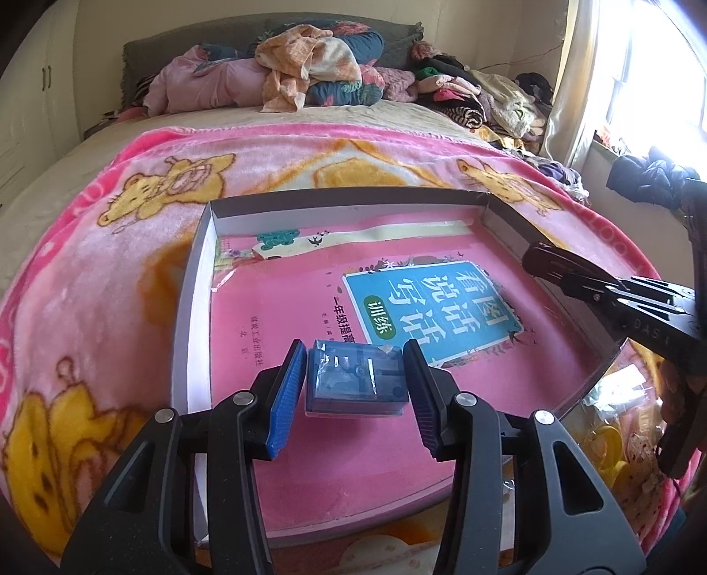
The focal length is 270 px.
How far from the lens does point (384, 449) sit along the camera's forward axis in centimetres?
11.4

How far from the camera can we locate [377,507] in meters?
0.091

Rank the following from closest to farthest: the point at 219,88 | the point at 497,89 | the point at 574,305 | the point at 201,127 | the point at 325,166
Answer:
the point at 574,305
the point at 325,166
the point at 201,127
the point at 219,88
the point at 497,89

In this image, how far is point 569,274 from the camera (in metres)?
0.165

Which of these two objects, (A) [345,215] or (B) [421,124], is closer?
(A) [345,215]

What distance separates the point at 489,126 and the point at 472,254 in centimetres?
158.0

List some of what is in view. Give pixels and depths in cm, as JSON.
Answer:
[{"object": "shallow grey-walled box", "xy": [195, 283], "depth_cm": 14.1}, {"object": "pink booklet", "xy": [309, 319], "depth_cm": 16.8}, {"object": "small translucent blue case", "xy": [356, 381], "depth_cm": 10.4}]

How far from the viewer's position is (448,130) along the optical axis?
0.796m

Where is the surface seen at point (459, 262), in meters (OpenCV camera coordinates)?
(0.095, -0.017, 0.230)

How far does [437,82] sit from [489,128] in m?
0.412

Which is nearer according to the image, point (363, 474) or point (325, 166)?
point (363, 474)

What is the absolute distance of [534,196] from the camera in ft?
1.395

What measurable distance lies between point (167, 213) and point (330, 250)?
0.194 metres

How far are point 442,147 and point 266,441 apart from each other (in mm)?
633

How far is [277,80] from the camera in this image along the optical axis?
2.538 ft

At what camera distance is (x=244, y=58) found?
0.778m

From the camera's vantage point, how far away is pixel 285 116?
0.681 m

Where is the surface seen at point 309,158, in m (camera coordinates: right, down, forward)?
(-0.065, -0.184, 0.375)
